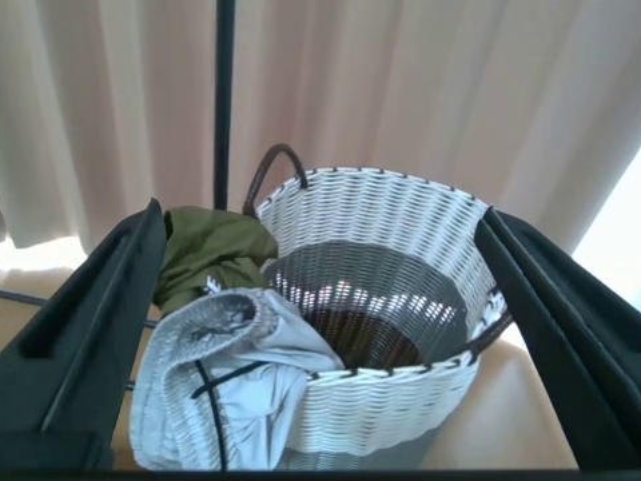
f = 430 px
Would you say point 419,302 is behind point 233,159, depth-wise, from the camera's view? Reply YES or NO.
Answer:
NO
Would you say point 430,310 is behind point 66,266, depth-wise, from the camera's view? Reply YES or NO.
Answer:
NO
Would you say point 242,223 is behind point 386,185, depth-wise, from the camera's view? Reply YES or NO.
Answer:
NO
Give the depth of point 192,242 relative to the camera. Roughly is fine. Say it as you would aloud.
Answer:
Four hundred thirty-eight millimetres
